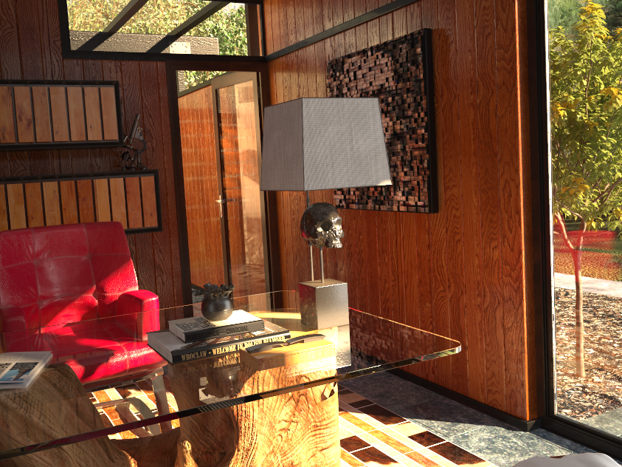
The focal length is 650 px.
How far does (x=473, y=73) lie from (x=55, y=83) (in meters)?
2.37

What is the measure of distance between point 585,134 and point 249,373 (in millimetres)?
1616

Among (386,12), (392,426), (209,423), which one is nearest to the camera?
(209,423)

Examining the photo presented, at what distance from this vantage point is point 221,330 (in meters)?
1.94

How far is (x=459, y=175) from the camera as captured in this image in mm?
3019

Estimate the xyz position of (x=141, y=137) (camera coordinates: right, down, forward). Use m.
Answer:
(-1.06, -0.60, 4.08)

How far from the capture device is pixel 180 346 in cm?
187

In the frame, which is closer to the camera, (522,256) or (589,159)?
(589,159)

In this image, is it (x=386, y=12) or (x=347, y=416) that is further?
(x=386, y=12)

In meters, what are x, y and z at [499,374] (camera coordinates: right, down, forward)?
(0.84, 0.62, 2.91)

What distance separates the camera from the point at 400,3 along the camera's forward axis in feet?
10.7

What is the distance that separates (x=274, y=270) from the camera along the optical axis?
189 inches

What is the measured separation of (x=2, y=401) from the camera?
1.60m

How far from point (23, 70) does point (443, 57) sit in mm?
2528

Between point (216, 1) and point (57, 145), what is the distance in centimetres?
155

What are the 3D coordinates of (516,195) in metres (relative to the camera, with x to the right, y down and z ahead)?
(0.85, -0.16, 2.72)

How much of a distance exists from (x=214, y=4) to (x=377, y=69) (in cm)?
166

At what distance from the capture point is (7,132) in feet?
11.9

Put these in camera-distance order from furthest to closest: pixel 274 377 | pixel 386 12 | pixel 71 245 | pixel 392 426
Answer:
1. pixel 386 12
2. pixel 71 245
3. pixel 392 426
4. pixel 274 377

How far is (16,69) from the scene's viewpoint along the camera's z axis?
3.92 metres

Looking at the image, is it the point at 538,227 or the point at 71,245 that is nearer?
the point at 538,227

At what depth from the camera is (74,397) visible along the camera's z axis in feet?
5.25

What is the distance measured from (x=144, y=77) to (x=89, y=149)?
60cm
